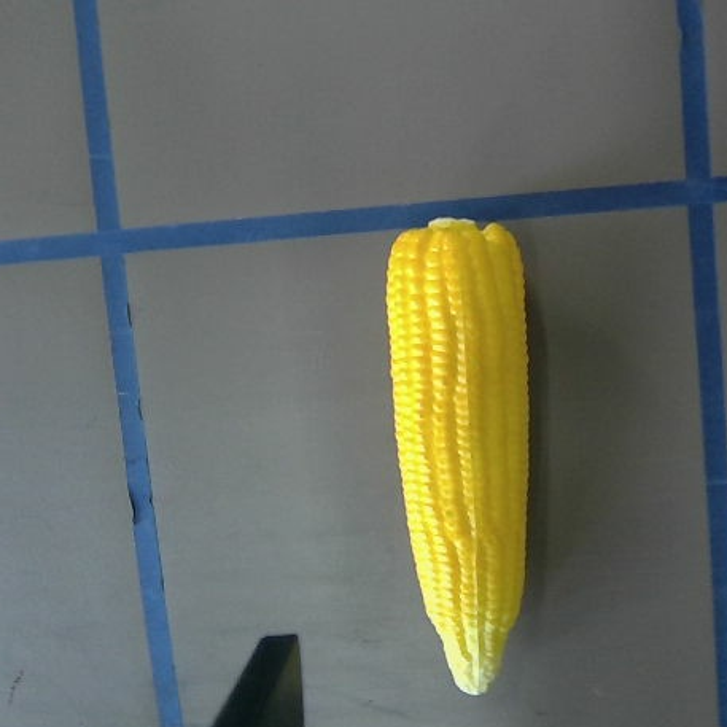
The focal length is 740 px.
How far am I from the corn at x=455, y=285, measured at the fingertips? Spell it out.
Fourteen centimetres
